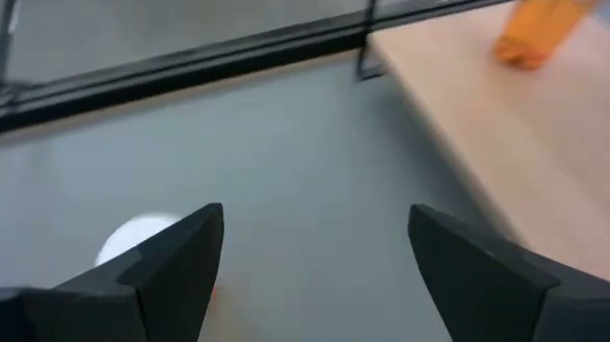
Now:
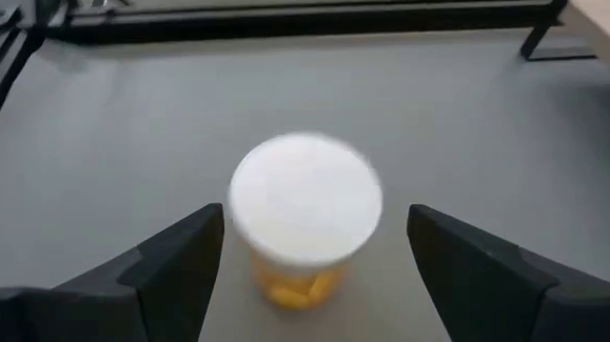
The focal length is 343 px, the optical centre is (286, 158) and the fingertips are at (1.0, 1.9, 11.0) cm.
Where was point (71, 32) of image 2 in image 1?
out of view
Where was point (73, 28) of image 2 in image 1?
out of view
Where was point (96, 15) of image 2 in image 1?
out of view
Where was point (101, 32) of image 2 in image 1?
[3, 122]
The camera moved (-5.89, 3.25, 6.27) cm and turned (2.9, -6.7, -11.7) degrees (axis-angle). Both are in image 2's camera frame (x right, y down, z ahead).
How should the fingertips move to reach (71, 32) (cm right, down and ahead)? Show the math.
In image 1: out of view, so can't triangulate
Depth ≈ 24.6 cm
Right of the camera ≈ -15.7 cm
Down from the camera ≈ -9.2 cm
Offset = (right, down, depth) − fingertips = (-15.7, -9.2, 24.6) − (1.0, 1.9, 11.0) = (-16.7, -11.1, 13.6) cm
Between the fingers? no
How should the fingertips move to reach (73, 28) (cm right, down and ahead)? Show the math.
In image 1: out of view, so can't triangulate
Depth ≈ 24.4 cm
Right of the camera ≈ -15.4 cm
Down from the camera ≈ -9.4 cm
Offset = (right, down, depth) − fingertips = (-15.4, -9.4, 24.4) − (1.0, 1.9, 11.0) = (-16.4, -11.3, 13.4) cm
Between the fingers? no
